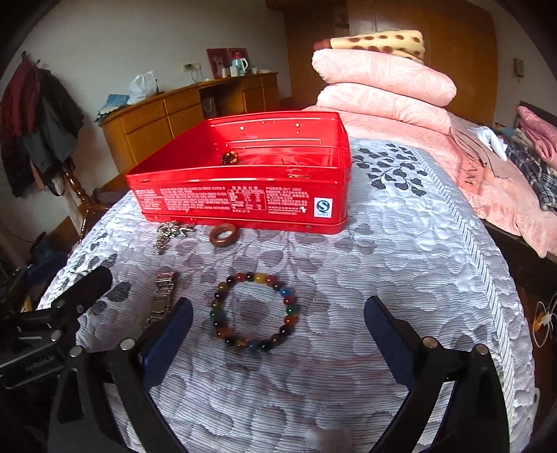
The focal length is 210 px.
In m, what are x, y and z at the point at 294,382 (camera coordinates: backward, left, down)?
(-0.106, -0.009, 0.086)

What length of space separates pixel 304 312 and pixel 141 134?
166.1 cm

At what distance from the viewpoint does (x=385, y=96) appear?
678 millimetres

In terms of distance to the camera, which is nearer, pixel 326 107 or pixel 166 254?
pixel 166 254

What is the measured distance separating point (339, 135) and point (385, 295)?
236mm

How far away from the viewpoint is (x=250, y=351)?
0.123 metres

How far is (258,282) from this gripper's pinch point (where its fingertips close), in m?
0.038

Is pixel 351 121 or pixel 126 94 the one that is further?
pixel 126 94

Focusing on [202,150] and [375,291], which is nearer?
[375,291]

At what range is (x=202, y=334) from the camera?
0.436 feet

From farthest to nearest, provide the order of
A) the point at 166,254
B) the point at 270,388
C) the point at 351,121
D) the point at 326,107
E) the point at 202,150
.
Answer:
the point at 326,107 → the point at 351,121 → the point at 202,150 → the point at 166,254 → the point at 270,388

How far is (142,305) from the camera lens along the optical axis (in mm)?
150

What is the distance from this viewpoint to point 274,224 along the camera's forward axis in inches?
7.90

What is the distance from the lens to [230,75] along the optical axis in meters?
1.821

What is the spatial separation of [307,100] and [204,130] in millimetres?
3951

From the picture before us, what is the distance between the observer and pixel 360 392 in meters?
0.095

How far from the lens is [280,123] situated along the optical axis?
0.338m

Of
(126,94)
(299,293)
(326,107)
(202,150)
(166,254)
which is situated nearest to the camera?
(299,293)

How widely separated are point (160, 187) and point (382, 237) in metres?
0.228

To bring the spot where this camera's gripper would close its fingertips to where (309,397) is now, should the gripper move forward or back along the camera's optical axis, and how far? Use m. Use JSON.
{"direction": "back", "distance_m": 0.031}

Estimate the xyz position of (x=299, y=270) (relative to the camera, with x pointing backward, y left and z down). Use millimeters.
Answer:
(-169, -17, 26)

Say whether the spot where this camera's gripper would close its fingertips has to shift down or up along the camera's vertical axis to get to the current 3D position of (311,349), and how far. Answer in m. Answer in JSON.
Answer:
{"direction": "down", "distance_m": 0.035}

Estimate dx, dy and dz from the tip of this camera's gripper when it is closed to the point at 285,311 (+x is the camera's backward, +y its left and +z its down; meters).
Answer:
(-0.014, -0.004, 0.015)

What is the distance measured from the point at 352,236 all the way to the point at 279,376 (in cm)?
13.6

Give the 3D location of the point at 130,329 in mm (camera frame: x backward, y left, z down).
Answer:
(-133, 122, 75)

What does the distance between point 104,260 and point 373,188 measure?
0.347m

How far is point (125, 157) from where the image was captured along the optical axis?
4.058 ft
